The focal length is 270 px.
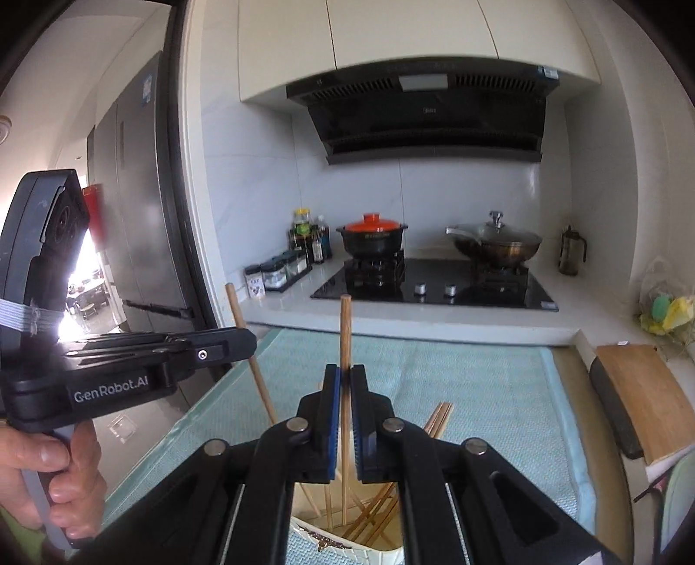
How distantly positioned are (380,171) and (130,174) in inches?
42.11

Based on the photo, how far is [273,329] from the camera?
790 mm

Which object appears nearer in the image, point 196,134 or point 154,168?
point 196,134

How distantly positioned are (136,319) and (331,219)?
1177 millimetres

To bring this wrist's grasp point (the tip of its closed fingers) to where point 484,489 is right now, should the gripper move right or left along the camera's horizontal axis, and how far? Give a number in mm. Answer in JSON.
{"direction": "right", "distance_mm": 37}

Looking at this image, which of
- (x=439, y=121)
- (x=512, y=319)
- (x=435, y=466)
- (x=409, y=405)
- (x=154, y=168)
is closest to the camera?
(x=435, y=466)

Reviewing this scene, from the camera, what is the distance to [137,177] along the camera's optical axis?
714 mm

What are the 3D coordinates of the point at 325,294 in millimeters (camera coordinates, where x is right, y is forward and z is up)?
(-57, 838, 20)

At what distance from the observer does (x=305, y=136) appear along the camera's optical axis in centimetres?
107.8

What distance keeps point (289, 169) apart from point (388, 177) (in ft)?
1.472

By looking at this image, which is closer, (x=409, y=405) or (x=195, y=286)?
(x=409, y=405)

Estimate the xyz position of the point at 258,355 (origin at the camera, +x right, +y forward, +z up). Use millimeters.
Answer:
(-224, 672, -145)

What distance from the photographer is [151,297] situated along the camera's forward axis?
0.960m

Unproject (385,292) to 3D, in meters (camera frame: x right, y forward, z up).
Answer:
(0.128, 0.808, 0.025)

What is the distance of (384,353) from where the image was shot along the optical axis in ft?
2.040

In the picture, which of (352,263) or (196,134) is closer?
(196,134)

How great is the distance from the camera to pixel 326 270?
1.072 metres

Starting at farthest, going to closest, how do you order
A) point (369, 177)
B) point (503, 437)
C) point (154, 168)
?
1. point (369, 177)
2. point (154, 168)
3. point (503, 437)

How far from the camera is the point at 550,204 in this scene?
0.820 m

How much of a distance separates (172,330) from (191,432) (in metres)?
0.715

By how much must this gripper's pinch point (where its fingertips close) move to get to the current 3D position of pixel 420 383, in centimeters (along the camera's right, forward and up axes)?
(15.7, 38.7, -13.5)

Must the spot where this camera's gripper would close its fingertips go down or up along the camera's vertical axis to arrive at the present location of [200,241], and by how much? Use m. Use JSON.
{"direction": "up", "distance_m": 0.212}

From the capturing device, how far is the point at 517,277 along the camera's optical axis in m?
0.707

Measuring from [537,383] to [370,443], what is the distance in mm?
558

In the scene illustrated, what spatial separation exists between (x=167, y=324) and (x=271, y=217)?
651 millimetres

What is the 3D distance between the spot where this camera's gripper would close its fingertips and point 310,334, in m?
0.621

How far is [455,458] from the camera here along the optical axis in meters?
0.066
